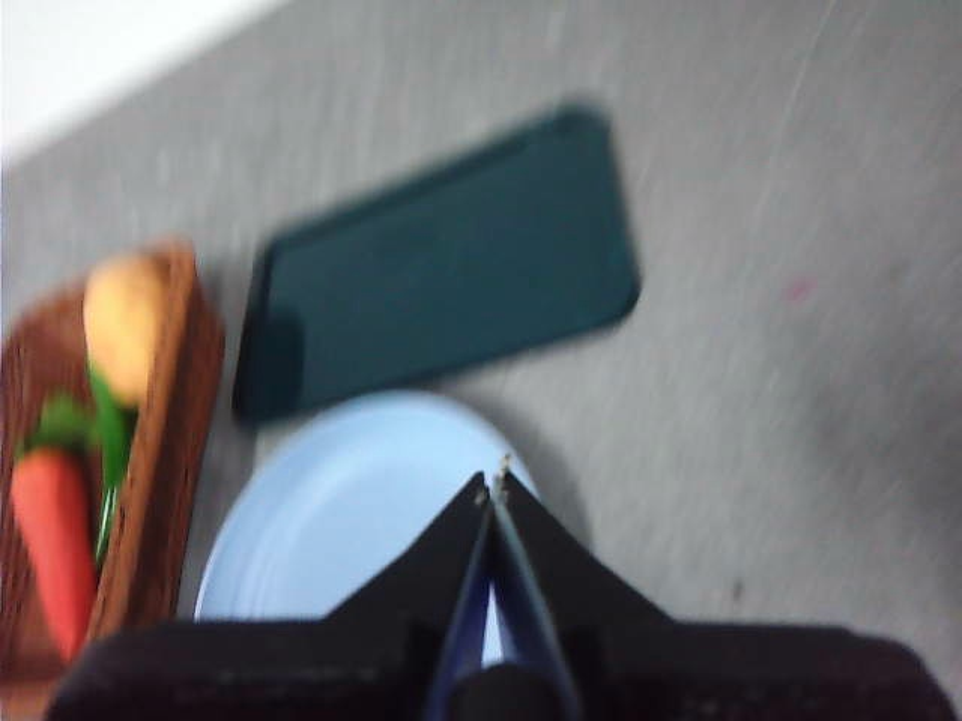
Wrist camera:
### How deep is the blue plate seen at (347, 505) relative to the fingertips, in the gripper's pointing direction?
0.210 m

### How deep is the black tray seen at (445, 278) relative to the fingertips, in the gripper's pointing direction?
0.280 m

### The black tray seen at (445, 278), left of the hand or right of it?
left

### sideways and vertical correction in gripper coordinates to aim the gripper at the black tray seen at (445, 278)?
0.028 m left, then 0.027 m down

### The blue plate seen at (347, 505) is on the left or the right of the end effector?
left

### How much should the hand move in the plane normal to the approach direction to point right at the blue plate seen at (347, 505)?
0.079 m left, then 0.135 m down

